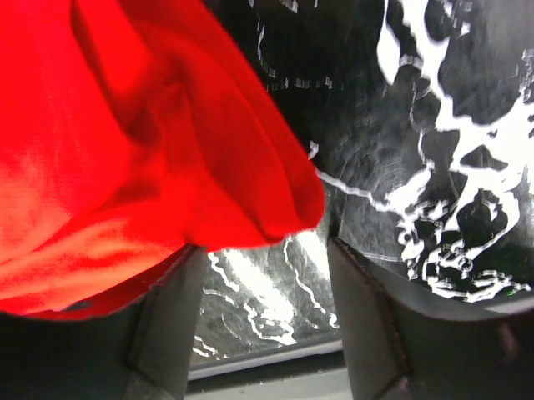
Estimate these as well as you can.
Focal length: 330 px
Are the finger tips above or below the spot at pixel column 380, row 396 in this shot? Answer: above
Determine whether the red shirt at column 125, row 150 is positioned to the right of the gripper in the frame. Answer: no
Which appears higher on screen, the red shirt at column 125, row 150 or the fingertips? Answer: the red shirt at column 125, row 150
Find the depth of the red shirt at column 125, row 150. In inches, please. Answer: 4.3
